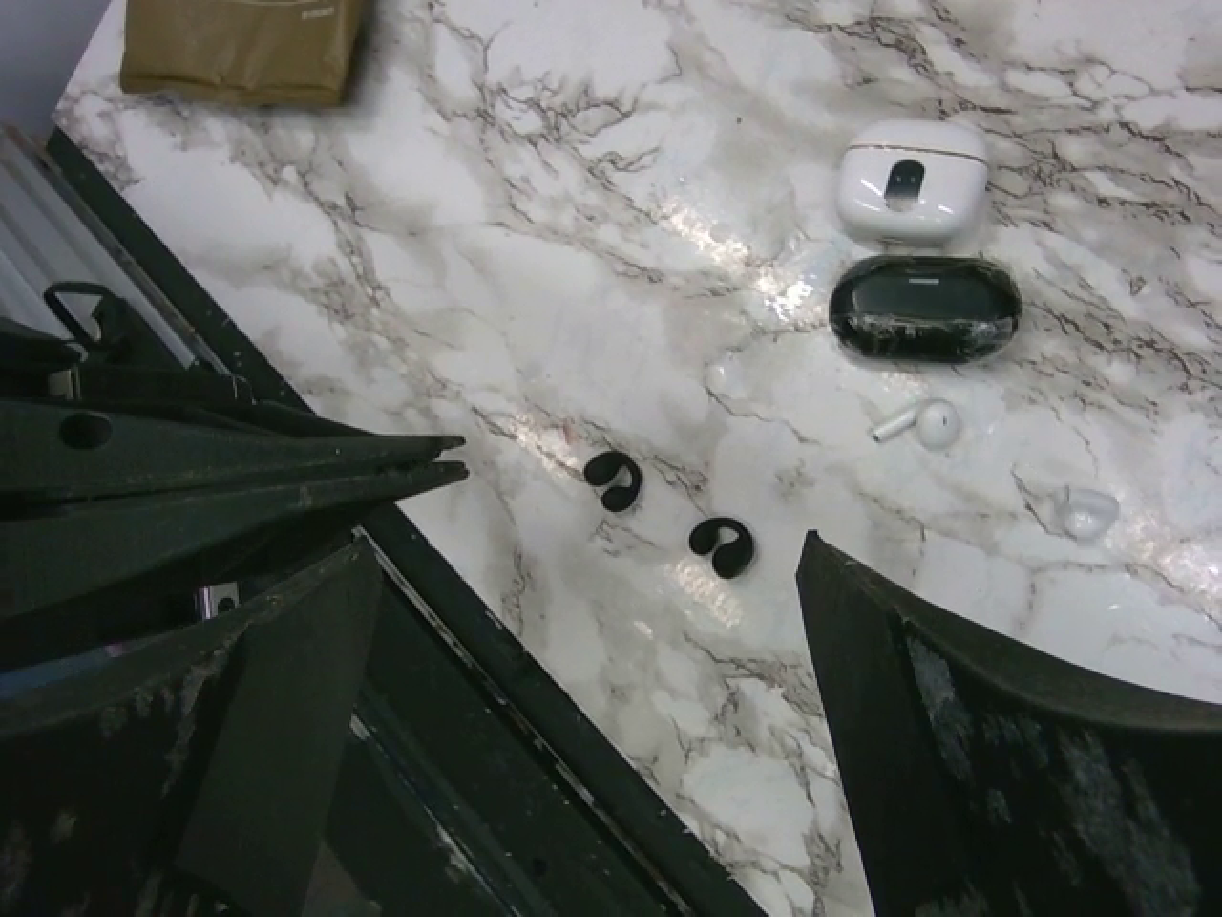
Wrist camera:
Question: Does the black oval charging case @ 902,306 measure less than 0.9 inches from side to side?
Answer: No

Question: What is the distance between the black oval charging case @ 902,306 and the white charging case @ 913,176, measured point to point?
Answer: Roughly 1.9 inches.

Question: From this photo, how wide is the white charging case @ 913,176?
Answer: Best guess: 2.1 inches.

